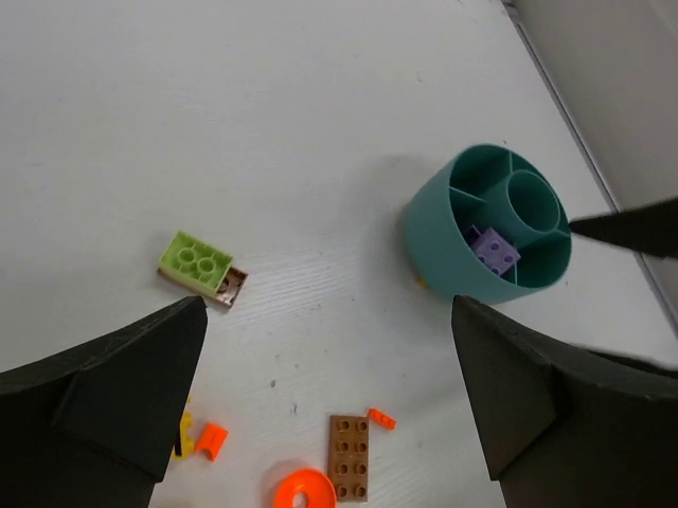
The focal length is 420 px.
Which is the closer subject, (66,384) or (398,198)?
(66,384)

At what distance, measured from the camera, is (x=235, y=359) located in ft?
1.087

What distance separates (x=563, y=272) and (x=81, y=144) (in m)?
0.436

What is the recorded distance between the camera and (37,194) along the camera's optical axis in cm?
31.6

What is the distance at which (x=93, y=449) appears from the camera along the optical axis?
0.279 ft

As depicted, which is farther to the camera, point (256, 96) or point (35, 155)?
point (256, 96)

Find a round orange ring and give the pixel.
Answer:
(303, 488)

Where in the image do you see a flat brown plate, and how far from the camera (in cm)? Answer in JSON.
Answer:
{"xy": [348, 456], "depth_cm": 32.9}

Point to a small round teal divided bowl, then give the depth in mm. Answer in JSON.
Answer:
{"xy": [434, 238], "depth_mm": 370}

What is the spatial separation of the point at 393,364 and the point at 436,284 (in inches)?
3.40

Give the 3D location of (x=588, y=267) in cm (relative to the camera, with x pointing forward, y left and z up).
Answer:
(54.9, -32.9, -1.0)

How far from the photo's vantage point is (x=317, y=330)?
0.367 metres

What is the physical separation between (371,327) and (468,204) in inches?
5.69

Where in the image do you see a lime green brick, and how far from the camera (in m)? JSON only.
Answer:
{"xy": [196, 257], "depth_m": 0.320}

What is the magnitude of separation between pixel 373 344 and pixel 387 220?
134 millimetres

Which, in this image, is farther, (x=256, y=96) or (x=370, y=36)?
(x=370, y=36)

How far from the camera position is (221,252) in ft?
1.065

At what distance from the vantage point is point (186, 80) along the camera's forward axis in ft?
1.328

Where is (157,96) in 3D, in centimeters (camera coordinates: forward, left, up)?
(38.5, 17.3, 15.3)

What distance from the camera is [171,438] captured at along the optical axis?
0.123m

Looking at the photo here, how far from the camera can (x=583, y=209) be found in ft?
1.942
